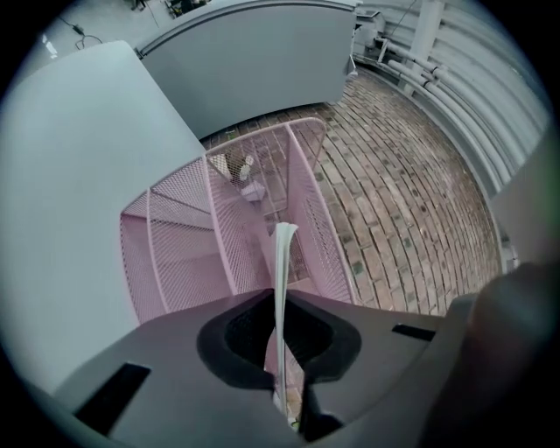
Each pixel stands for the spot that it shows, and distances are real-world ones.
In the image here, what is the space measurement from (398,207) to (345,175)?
0.255 metres

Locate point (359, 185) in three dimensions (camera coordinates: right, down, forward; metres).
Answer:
(0.318, -0.151, 0.464)

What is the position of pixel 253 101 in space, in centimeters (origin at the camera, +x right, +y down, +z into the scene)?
(-11.7, -57.2, 48.1)

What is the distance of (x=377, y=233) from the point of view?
0.406 meters

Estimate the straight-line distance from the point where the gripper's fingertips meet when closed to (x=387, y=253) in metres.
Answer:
0.466

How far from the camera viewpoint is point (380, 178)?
0.460 meters

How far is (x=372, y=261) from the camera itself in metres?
0.384

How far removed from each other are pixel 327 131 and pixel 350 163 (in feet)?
0.724

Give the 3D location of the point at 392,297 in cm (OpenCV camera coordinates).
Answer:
(39.6, 26.0, 33.8)

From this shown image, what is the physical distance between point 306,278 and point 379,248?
0.911 feet

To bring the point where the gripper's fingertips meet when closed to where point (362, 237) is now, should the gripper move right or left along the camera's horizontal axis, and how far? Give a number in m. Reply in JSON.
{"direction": "right", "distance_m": 0.283}

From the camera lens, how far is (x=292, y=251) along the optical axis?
1.375ft

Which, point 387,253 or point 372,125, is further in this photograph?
point 372,125

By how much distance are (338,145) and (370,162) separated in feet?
0.541

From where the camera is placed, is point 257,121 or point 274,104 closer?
point 274,104

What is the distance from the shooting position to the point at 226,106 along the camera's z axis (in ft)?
1.528

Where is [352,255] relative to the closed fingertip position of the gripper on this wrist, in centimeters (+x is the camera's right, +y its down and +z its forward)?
(23.7, 5.5, 28.9)

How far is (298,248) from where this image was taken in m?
0.417

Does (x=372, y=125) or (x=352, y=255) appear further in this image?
(x=372, y=125)

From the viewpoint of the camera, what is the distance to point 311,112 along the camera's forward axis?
24.42 inches

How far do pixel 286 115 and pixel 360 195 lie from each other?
0.608 metres

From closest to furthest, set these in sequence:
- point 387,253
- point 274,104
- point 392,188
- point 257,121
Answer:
1. point 387,253
2. point 392,188
3. point 274,104
4. point 257,121

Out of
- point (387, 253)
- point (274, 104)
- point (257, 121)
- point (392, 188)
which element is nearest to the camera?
point (387, 253)

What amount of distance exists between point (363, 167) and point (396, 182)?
0.166 meters

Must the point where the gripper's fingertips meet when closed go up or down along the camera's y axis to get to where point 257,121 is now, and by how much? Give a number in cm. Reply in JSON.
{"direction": "up", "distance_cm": 64.0}

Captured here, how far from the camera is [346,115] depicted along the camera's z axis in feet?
1.940

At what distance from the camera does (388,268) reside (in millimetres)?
368
